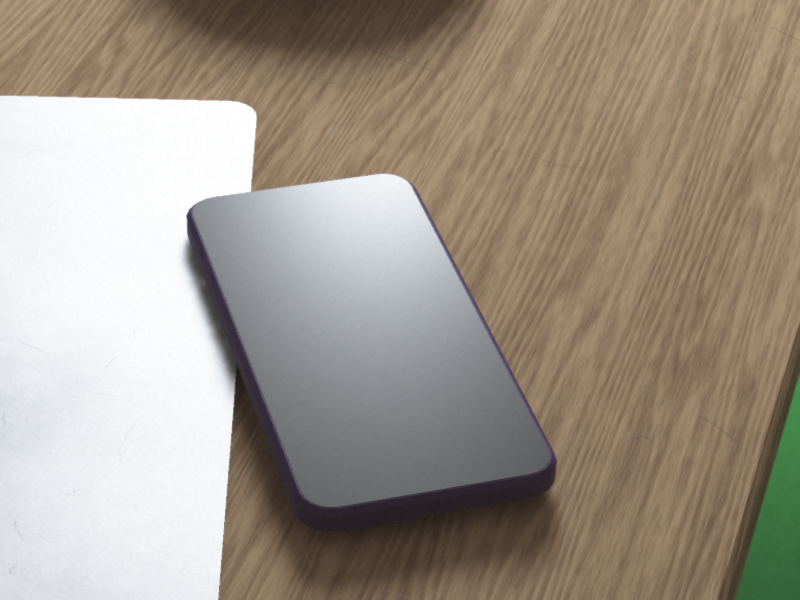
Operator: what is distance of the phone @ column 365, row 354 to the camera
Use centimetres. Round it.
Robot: 69 centimetres
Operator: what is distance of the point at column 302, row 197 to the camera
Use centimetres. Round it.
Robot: 75 centimetres
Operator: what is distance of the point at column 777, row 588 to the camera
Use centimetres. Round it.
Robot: 152 centimetres
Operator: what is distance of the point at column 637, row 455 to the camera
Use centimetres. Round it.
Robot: 68 centimetres
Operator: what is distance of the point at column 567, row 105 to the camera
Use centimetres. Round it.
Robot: 82 centimetres
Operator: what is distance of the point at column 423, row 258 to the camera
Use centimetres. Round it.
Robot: 73 centimetres
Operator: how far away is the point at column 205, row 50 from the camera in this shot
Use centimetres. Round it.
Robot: 84 centimetres
